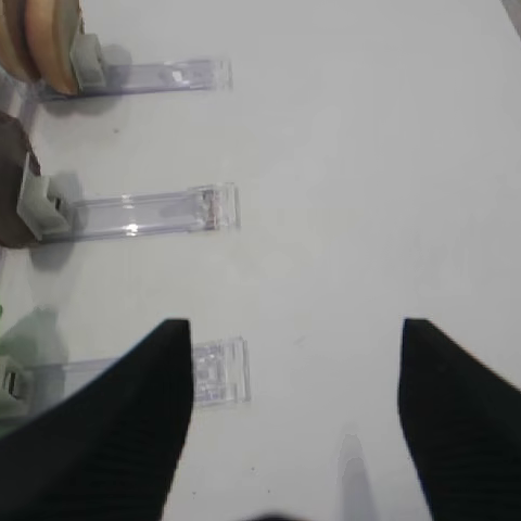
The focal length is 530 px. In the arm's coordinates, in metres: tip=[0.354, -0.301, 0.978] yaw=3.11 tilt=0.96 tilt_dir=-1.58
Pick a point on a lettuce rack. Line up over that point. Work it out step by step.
Lettuce rack: pixel (217, 371)
Spot straight below the gripper: (301, 493)
Gap right in the image: about -0.051 m
Gap up in the image: about 0.068 m
Image right, in the arm's axes = (cos(yaw), sin(yaw)) = (cos(3.11), sin(3.11)) = (-1.000, 0.032)
Image up, in the arm's axes = (-sin(yaw), cos(yaw)) = (-0.032, -1.000)
Move = gap right * image right + gap up * image up = -0.051 * (-1.000, 0.032) + 0.068 * (-0.032, -1.000) = (0.049, -0.070) m
Target = tip + move = (0.354, -0.301) + (0.049, -0.070) = (0.403, -0.371) m
Length of the move = sqrt(0.049^2 + (-0.070)^2) = 0.085 m
Lined up before moving (within 0.02 m)? 0.085 >= 0.02, so no
